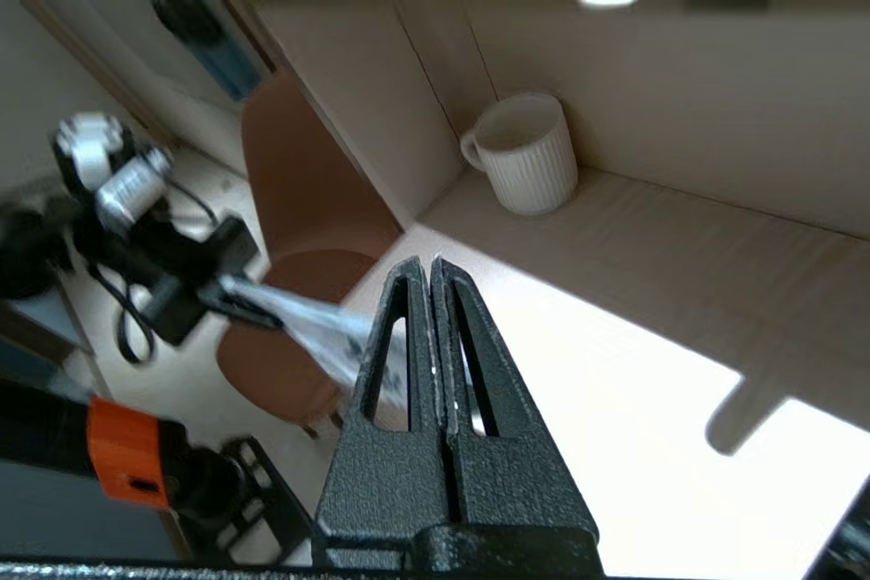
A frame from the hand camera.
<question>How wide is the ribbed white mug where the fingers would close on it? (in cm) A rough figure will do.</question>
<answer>~9 centimetres</answer>
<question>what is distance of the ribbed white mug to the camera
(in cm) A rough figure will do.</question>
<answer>~54 centimetres</answer>
